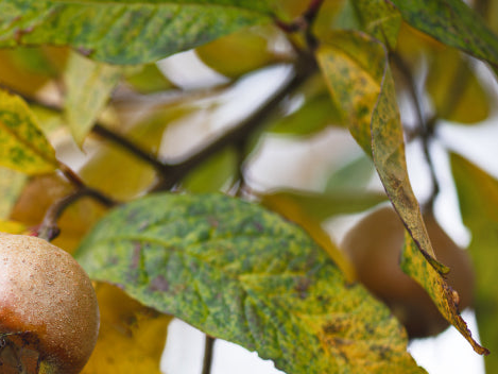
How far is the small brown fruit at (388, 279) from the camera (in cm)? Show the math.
Opposite edges: (357, 222), (448, 326)
Physical size ≈ 3.3 cm
Size in pixels = √((448 - 357)² + (326 - 222)²) = 138 px
Focal length ≈ 3580 px
Depth = focal length · physical size / size in pixels = 3580 · 3.3 / 138 = 85.6 cm
